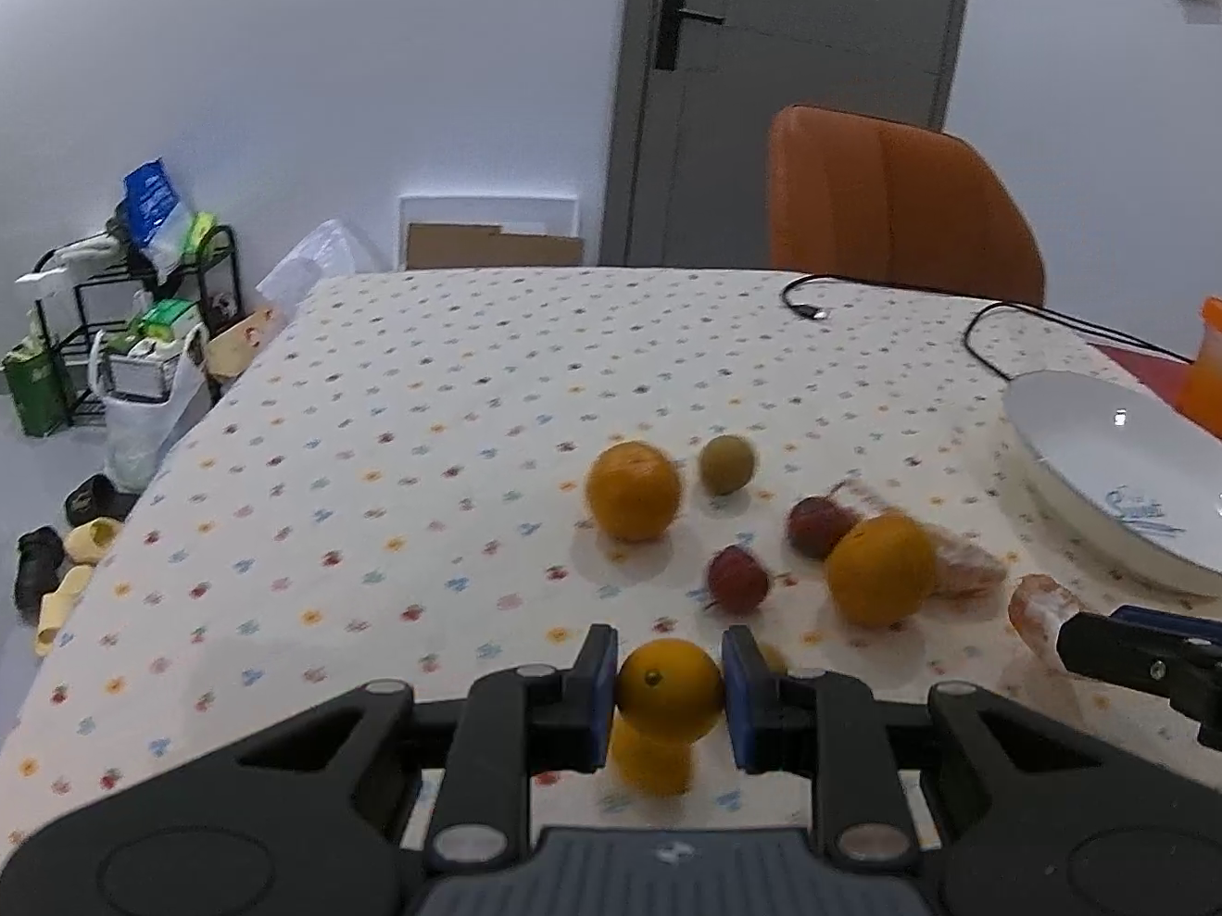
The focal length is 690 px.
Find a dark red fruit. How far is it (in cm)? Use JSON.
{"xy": [735, 577], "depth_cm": 24.0}
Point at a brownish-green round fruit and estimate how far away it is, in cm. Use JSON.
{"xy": [724, 464], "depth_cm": 30.1}
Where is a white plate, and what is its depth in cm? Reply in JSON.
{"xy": [1141, 481], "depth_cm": 36.3}
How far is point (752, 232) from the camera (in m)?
1.735
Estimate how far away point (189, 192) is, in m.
1.379
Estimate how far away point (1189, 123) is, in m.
0.830
